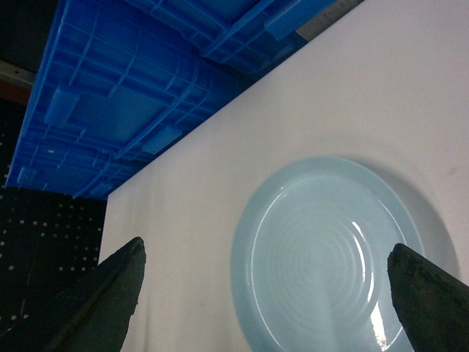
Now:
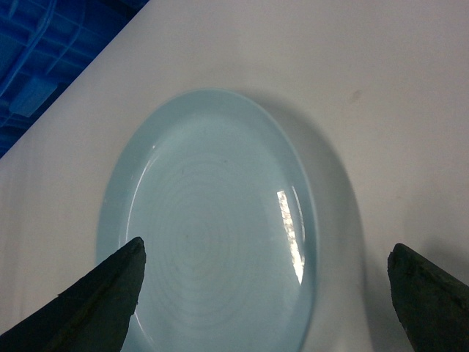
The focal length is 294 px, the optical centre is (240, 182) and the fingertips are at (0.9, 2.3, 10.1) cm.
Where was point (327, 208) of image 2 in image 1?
[429, 252]
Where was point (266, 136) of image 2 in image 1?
[377, 194]
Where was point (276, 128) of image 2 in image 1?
[387, 189]
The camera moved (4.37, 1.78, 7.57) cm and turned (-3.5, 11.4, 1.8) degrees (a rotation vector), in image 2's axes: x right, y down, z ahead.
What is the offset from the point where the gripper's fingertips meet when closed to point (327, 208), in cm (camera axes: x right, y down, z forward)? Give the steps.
Match in image 1: (429, 252)
Lens distortion: small
Without the rotation = (429, 252) rotated by (3.5, -11.4, -1.8) degrees = (355, 223)
Disparity in x = 355 - 327 = 28 px
Pixels from centre = 355 - 240 = 115 px
Depth = (focal length · move right - pixels from centre · move ahead) / disparity = (294 · 4.37 - 115 · 7.57) / 28 = (1284.78 - 870.55) / 28 = 414.23 / 28 = 14.8 cm
Right of the camera = (x - centre x) · depth / focal length = (327 - 240) · 14.8 / 294 = 4.4 cm
Down from the camera = (y - centre y) · depth / focal length = (208 - 182) · 14.8 / 294 = 1.3 cm
Offset = (right, down, depth) - fingertips = (4.4, 1.3, 14.8) - (0.9, 2.3, 10.1) = (3.5, -1.0, 4.7) cm
Would closing now pinch that exact spot? no
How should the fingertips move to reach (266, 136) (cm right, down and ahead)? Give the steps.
Match in image 1: (377, 194)
Lens distortion: small
Without the rotation = (377, 194) rotated by (3.5, -11.4, -1.8) degrees = (311, 173)
Disparity in x = 311 - 266 = 45 px
Pixels from centre = 311 - 240 = 71 px
Depth = (focal length · move right - pixels from centre · move ahead) / disparity = (294 · 4.37 - 71 · 7.57) / 45 = (1284.78 - 537.47) / 45 = 747.31 / 45 = 16.6 cm
Right of the camera = (x - centre x) · depth / focal length = (266 - 240) · 16.6 / 294 = 1.5 cm
Down from the camera = (y - centre y) · depth / focal length = (136 - 182) · 16.6 / 294 = -2.6 cm
Offset = (right, down, depth) - fingertips = (1.5, -2.6, 16.6) - (0.9, 2.3, 10.1) = (0.6, -4.9, 6.5) cm
Would closing now pinch that exact spot? no
